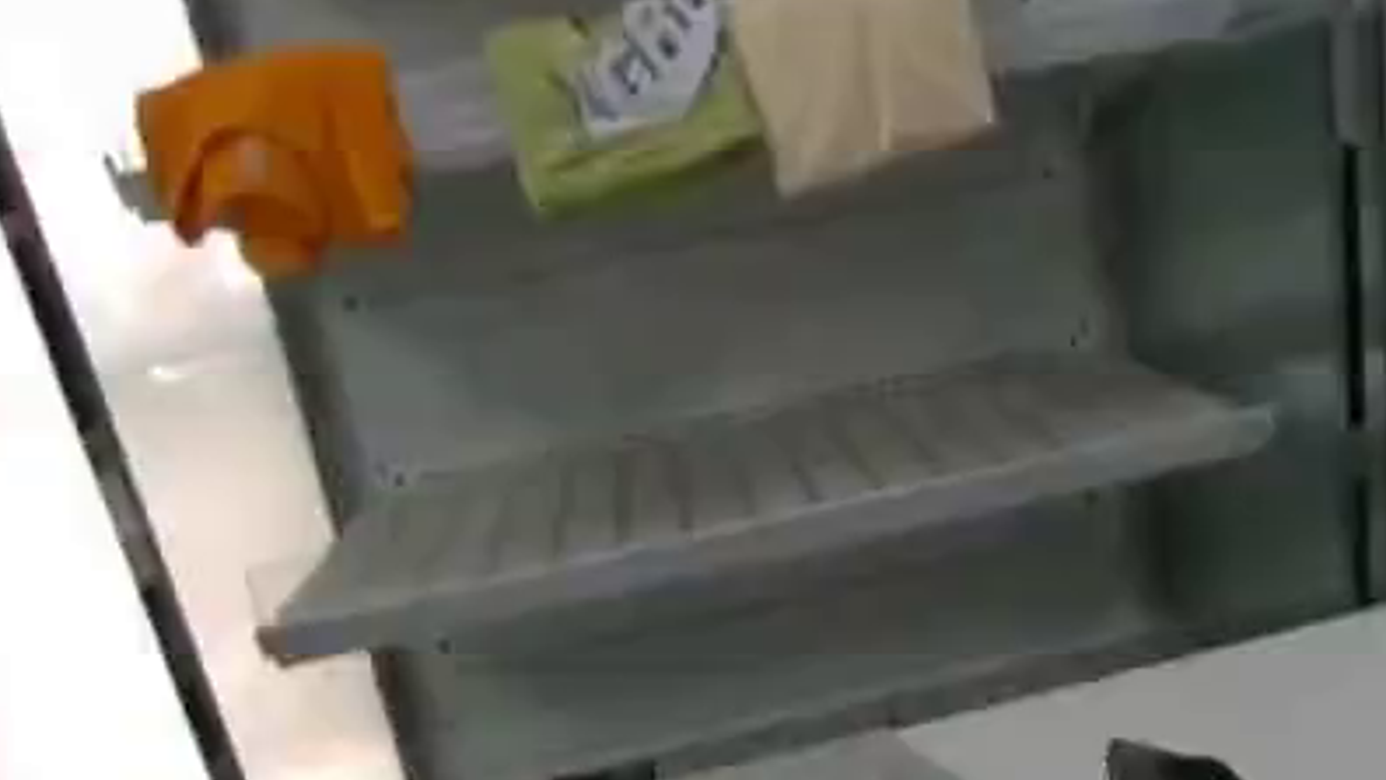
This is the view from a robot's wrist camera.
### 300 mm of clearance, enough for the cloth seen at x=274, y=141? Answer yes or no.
Yes

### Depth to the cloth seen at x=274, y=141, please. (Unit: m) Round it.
Approx. 0.84 m

